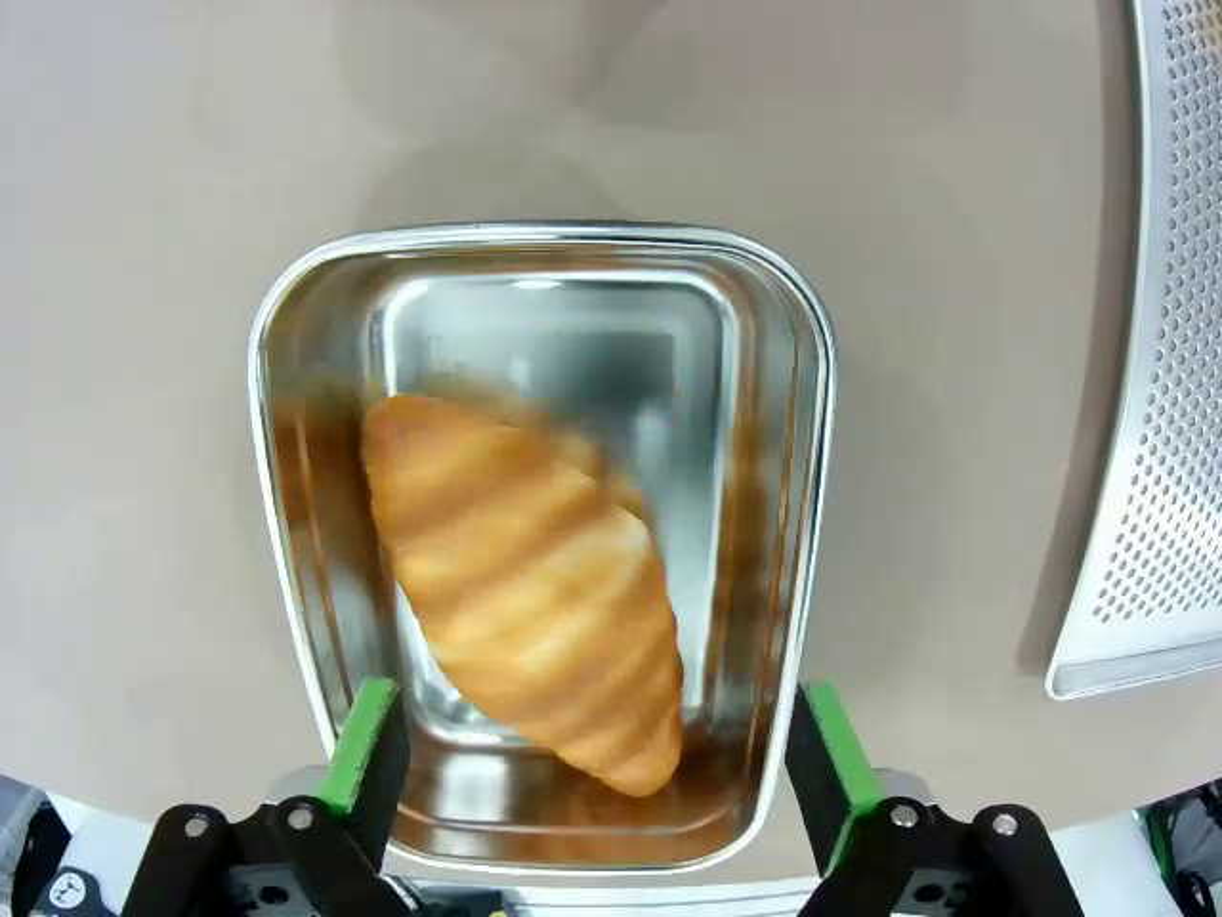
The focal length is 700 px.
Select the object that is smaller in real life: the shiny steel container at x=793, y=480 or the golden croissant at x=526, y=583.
the golden croissant
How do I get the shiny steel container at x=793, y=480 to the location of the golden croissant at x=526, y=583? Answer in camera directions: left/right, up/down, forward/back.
left by 6.4cm, then down by 2.7cm, then forward by 2.0cm
